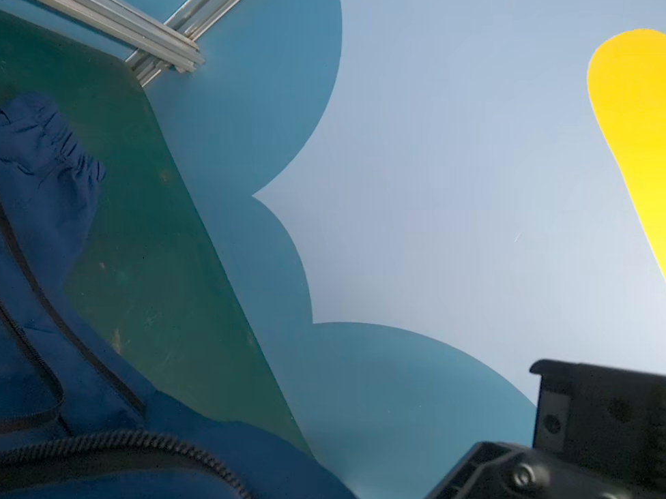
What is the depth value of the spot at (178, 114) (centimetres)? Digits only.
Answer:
70.4
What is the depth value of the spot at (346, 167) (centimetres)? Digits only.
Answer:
66.8
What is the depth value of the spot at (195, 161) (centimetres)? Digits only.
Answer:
70.8
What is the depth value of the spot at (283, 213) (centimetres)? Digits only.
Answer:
69.3
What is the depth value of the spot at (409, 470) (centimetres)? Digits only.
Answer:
70.9
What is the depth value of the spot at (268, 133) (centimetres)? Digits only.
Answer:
68.3
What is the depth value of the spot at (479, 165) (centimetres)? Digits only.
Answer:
63.6
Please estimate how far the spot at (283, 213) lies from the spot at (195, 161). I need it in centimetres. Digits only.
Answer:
16.4
